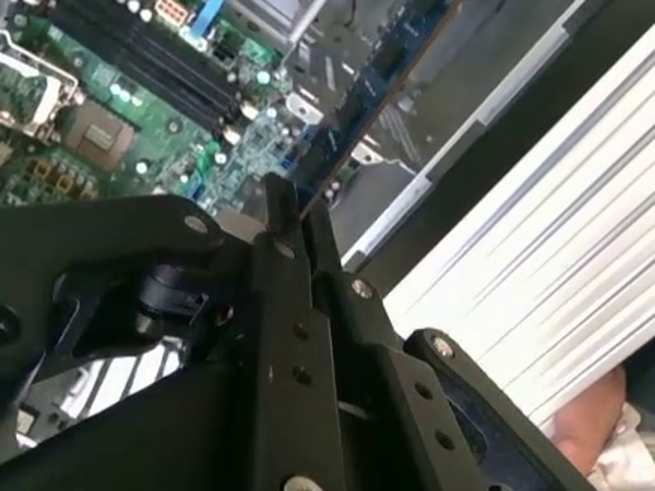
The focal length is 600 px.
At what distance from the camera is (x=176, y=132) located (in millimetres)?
399

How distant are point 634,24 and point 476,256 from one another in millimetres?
261

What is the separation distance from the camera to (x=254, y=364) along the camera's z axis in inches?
3.19

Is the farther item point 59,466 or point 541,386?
point 541,386

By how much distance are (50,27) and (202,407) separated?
365mm

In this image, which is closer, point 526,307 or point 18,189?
point 18,189

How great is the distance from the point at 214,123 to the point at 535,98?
218 millimetres

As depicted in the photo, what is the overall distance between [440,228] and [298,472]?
0.684 feet

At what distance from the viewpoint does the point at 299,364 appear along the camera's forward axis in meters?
0.084

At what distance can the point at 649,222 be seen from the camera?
464 mm

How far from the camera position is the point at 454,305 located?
493mm

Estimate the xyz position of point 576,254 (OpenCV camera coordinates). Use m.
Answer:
(0.189, 0.007, 0.475)

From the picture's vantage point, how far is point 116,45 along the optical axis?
36.5cm

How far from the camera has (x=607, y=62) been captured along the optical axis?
23.1 centimetres

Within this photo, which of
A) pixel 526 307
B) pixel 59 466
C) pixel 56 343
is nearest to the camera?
pixel 59 466

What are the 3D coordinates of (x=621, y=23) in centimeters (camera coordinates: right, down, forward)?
(10.7, -8.2, 22.6)

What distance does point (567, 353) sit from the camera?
0.526 metres

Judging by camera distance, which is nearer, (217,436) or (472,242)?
(217,436)

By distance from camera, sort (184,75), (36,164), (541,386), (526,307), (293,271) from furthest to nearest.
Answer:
(541,386) → (526,307) → (36,164) → (184,75) → (293,271)

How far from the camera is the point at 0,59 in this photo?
34.9 centimetres

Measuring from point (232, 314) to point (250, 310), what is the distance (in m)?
0.011

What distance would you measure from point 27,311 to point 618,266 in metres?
0.487

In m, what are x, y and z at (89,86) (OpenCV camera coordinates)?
(-0.160, -0.107, 0.382)
